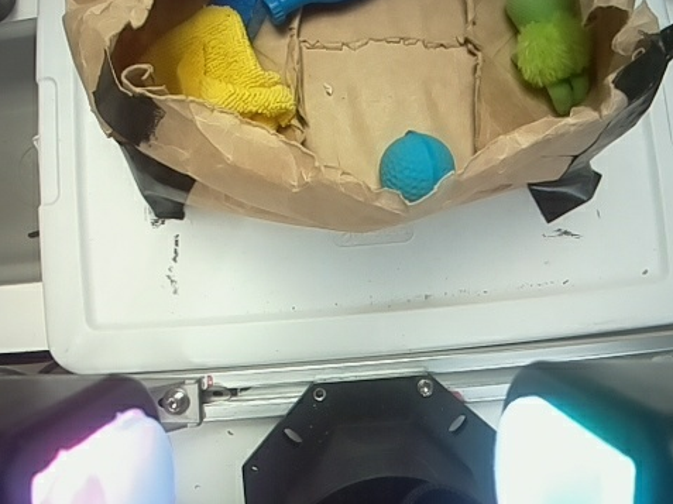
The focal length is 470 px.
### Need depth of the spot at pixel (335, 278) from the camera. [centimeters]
It's 28.5 cm away.

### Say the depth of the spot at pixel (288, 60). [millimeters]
About 285 mm.

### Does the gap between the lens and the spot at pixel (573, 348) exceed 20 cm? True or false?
True.

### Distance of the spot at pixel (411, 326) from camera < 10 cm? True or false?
False.

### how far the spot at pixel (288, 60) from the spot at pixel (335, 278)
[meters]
About 0.139 m.

